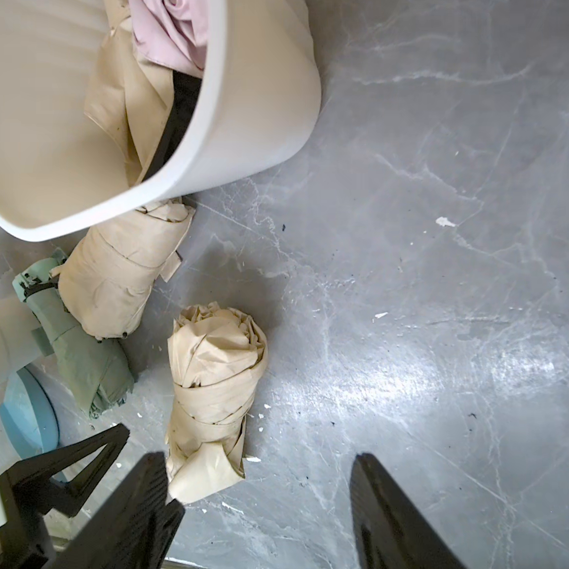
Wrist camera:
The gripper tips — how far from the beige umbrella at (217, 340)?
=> Looks like 12.9 centimetres.
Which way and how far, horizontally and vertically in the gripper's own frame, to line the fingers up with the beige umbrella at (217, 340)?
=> It's 2.5 centimetres left and 4.4 centimetres down in the gripper's frame.
